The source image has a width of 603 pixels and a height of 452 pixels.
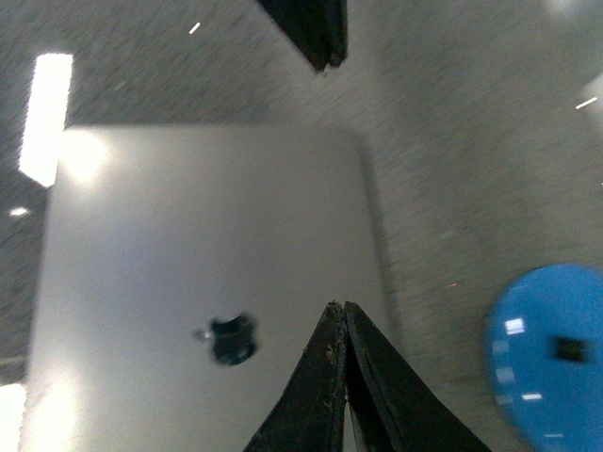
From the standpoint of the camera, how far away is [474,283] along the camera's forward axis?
1.005 feet

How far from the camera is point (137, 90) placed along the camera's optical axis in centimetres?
31.1

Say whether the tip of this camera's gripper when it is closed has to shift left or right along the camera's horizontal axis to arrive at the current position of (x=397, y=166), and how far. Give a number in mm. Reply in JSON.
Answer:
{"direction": "right", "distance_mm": 77}

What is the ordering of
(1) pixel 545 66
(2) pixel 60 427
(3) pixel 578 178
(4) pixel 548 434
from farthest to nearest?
(1) pixel 545 66 > (3) pixel 578 178 > (4) pixel 548 434 > (2) pixel 60 427

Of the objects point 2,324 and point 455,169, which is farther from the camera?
point 455,169

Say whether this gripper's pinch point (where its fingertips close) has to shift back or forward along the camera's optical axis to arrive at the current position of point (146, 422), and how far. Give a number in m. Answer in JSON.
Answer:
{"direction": "forward", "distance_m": 0.111}

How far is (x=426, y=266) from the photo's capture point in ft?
0.994

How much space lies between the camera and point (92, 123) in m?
0.293

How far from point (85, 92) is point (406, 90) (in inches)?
11.44

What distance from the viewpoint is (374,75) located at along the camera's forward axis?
1.218 ft

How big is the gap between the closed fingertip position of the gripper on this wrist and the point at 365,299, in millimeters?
185

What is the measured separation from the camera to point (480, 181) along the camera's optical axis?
13.72 inches

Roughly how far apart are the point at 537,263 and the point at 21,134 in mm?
434

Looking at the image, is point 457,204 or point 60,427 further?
point 457,204

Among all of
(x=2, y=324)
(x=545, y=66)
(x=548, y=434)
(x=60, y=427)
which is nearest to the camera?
(x=60, y=427)

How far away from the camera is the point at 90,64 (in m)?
0.313

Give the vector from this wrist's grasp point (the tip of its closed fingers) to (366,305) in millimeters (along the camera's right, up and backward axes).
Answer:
(39, -33, -177)

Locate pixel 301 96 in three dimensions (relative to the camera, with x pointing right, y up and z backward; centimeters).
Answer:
(-0.1, 12.2, -34.1)

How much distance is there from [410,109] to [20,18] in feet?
1.169

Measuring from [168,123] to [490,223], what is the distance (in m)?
0.290

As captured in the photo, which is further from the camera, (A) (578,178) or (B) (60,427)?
(A) (578,178)

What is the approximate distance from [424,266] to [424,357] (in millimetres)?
70

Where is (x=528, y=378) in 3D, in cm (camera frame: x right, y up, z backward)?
(16.2, -10.6, -26.7)

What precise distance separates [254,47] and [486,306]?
30.8 cm

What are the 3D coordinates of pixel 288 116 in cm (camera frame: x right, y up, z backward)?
(-1.2, 10.1, -33.0)

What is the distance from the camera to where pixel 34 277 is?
0.237m

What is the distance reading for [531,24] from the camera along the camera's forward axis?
405mm
